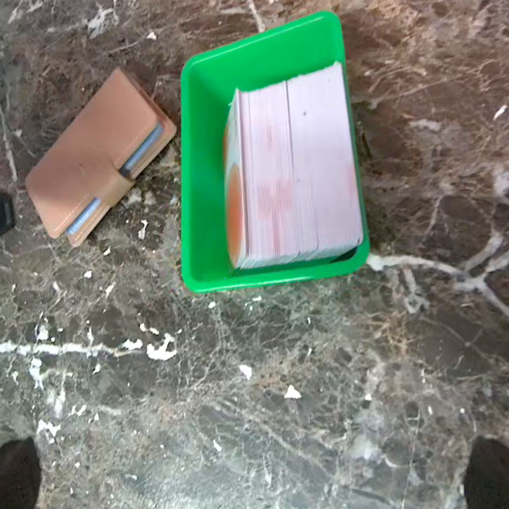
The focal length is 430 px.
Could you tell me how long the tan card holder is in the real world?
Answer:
4.2 inches end to end.
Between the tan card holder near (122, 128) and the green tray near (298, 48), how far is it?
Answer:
Roughly 5.0 inches in a straight line.
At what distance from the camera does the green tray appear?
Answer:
I'd estimate 9.5 inches.
